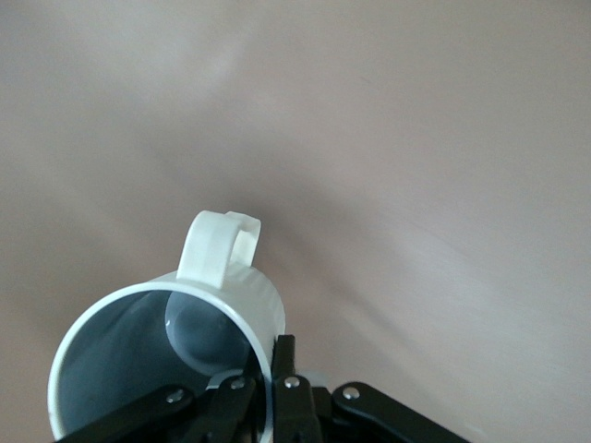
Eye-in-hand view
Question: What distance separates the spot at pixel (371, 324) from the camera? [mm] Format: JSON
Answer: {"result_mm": 285}

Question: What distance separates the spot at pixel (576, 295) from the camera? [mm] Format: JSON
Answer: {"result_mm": 259}

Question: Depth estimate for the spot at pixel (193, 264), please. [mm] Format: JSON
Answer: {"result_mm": 143}

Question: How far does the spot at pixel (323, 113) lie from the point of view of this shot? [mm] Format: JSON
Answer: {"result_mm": 295}

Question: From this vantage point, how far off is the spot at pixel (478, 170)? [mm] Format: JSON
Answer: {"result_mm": 272}

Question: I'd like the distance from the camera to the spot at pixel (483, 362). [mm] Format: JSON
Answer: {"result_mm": 269}

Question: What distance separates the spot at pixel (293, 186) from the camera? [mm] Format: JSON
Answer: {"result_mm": 299}

